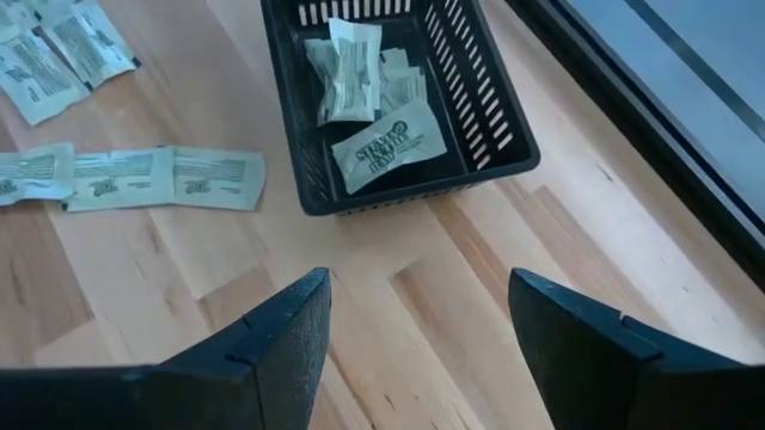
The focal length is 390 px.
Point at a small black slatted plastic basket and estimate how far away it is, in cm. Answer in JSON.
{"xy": [434, 28], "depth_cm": 24.8}
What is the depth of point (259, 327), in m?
0.071
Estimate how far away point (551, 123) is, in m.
0.254
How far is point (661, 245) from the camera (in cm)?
23.4
